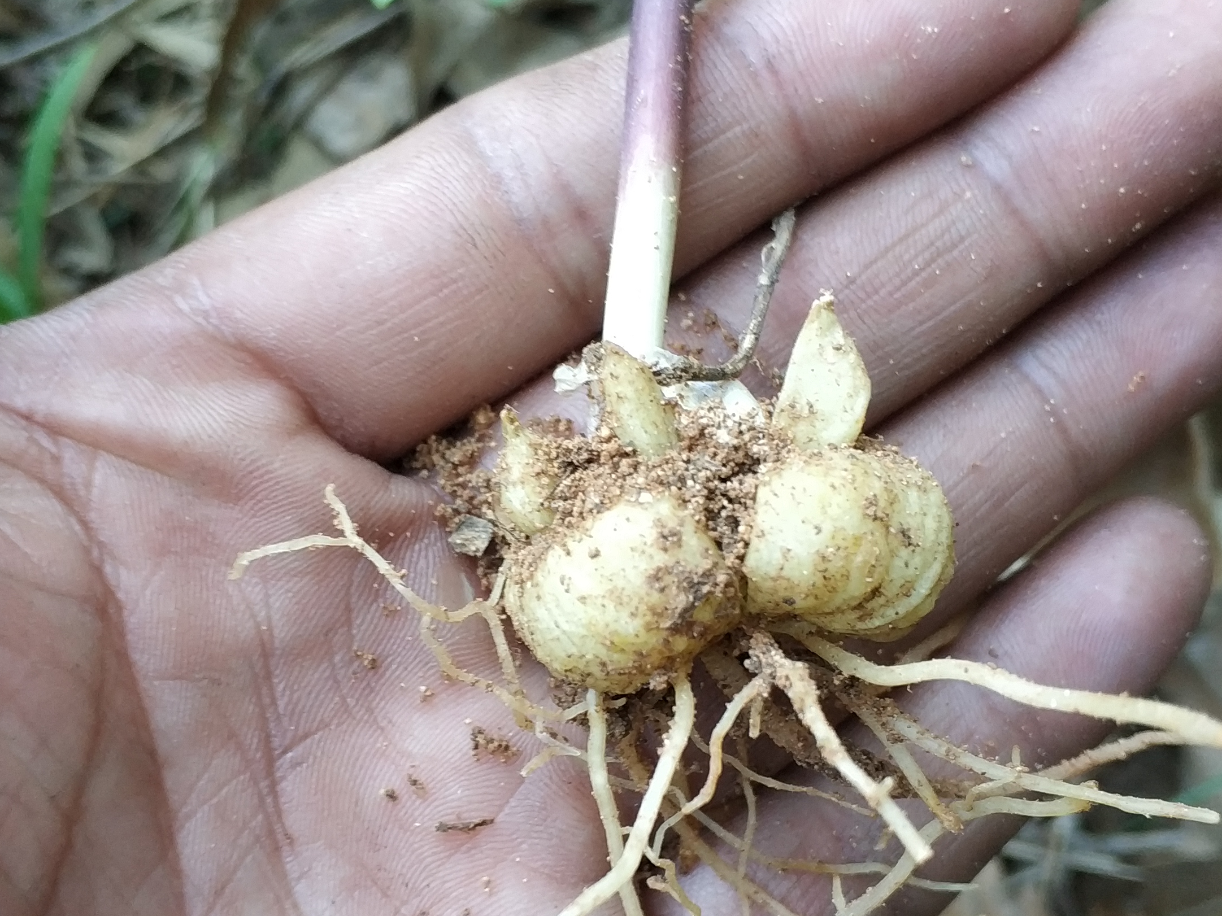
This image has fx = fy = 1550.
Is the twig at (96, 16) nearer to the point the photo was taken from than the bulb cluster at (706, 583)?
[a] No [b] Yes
[a]
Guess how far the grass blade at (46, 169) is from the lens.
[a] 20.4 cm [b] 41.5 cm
[a]
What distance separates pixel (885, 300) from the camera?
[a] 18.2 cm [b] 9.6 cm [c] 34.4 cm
[a]
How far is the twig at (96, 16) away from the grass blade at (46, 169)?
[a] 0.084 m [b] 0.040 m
[b]
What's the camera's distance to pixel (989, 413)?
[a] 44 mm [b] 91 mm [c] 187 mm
[c]
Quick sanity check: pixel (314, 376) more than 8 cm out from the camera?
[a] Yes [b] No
[a]
